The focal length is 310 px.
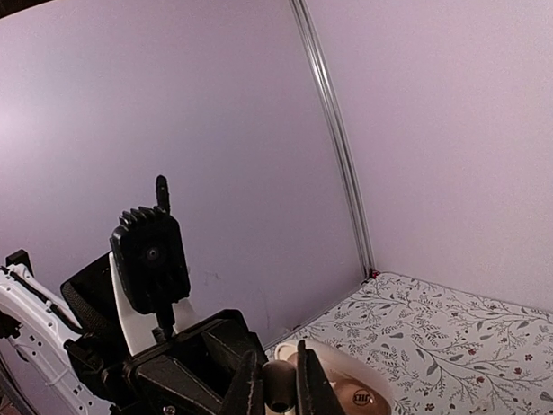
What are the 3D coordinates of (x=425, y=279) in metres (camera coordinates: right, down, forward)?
(0.402, 0.195, 0.747)

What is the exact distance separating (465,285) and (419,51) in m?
0.55

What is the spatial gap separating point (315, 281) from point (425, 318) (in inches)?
12.88

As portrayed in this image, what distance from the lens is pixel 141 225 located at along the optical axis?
0.14 m

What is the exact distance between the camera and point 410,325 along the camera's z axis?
0.61 meters

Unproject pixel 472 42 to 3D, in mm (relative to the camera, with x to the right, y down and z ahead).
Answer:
(368, -309, 438)

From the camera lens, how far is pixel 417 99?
59.8cm

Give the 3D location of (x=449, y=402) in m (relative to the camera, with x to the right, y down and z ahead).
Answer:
(0.287, 0.326, 0.384)

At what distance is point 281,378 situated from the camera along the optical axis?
81 millimetres

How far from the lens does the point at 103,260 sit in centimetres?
21.6

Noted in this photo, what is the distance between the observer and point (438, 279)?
70.9cm

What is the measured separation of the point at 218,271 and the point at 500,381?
632mm

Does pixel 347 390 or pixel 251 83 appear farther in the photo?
pixel 251 83

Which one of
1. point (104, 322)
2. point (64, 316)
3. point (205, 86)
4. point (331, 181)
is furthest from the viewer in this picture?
point (331, 181)

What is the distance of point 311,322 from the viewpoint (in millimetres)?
744

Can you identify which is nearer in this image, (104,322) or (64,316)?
(104,322)

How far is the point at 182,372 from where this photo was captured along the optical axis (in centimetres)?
13.0

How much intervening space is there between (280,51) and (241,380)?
2.655ft

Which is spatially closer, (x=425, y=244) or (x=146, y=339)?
(x=146, y=339)

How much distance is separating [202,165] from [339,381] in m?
0.62

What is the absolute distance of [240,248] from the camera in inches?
28.44

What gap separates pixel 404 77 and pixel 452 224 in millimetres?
350

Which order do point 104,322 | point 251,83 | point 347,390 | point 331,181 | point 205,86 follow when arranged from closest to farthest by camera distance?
point 347,390, point 104,322, point 205,86, point 251,83, point 331,181
